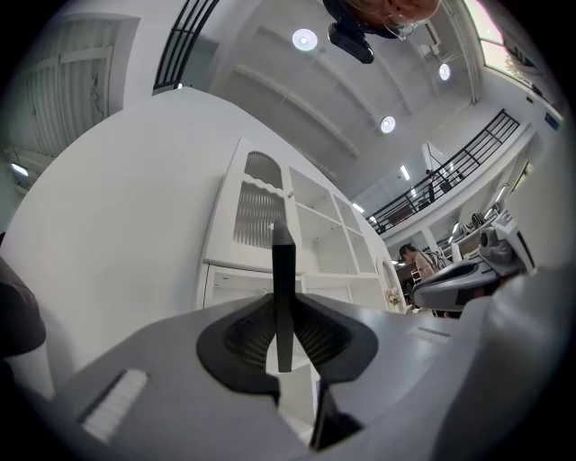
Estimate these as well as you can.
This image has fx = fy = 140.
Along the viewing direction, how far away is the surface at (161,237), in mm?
409 mm

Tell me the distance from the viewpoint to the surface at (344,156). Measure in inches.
169 in

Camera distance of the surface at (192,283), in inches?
16 in

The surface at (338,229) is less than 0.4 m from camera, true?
no

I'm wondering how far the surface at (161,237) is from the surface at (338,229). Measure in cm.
89 cm

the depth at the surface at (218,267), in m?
0.28 m

